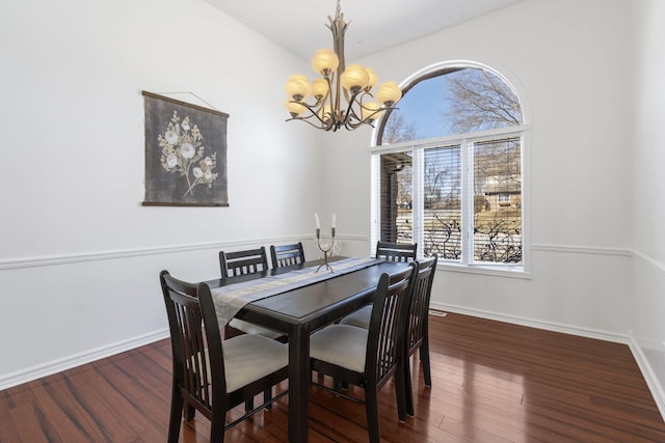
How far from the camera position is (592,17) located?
293cm

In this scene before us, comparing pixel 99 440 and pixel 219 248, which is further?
pixel 219 248

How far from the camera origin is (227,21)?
3.51 metres

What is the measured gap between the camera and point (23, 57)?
2.21 metres

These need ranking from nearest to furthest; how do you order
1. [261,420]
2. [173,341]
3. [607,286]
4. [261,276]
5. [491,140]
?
1. [173,341]
2. [261,420]
3. [261,276]
4. [607,286]
5. [491,140]

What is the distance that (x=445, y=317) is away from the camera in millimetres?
3543

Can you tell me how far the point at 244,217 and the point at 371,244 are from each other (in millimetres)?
1747

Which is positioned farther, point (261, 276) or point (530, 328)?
point (530, 328)

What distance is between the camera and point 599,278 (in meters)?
2.96

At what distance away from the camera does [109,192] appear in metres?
2.63

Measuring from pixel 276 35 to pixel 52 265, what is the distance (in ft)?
11.1

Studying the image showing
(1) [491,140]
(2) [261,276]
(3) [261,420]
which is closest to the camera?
(3) [261,420]

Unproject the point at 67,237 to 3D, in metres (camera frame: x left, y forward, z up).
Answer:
(2.03, 2.42, -0.12)

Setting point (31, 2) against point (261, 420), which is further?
point (31, 2)

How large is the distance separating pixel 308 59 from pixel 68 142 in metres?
3.23

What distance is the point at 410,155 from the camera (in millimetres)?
4109

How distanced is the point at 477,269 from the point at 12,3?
457 cm

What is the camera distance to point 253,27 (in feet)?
12.3

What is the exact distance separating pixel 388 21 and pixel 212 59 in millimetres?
2012

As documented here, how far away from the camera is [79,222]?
2.48 metres

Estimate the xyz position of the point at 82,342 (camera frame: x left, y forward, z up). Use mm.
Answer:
(1971, 2494, -959)

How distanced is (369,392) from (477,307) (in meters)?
2.51

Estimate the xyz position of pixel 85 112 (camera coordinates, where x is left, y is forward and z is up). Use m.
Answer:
(1.95, 2.50, 0.86)
